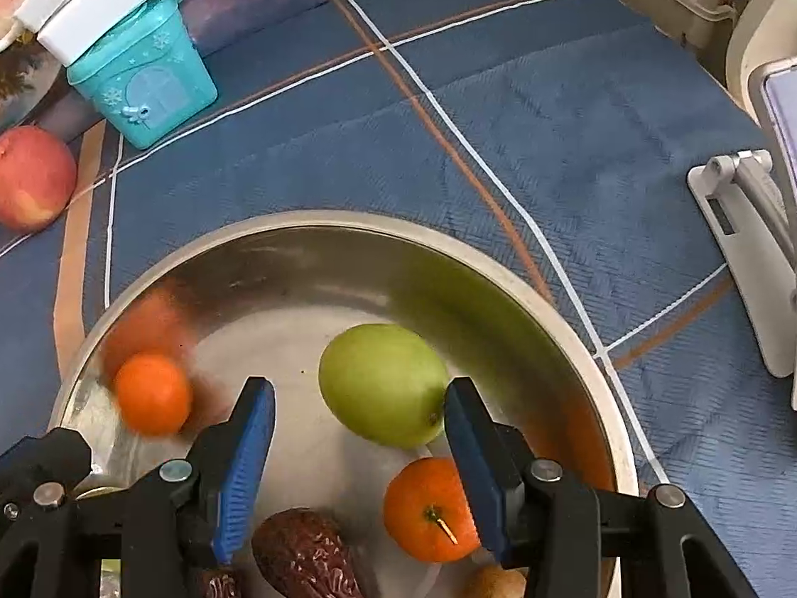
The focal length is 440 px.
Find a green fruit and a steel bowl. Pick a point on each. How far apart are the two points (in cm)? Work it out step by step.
Green fruit: pixel (382, 379), depth ≈ 12.0 cm
Steel bowl: pixel (263, 290), depth ≈ 18.1 cm
Gap in the image plane ≈ 5.1 cm
Depth gap = 18.1 − 12.0 = 6.1 cm
Total distance = √(gap in the image plane² + depth gap²) = √(5.1² + 6.1²) = 8.0 cm
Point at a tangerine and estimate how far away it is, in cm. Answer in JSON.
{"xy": [429, 520], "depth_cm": 11.4}
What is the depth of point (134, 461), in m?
0.170
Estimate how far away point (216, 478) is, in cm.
7.2
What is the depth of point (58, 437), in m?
0.108
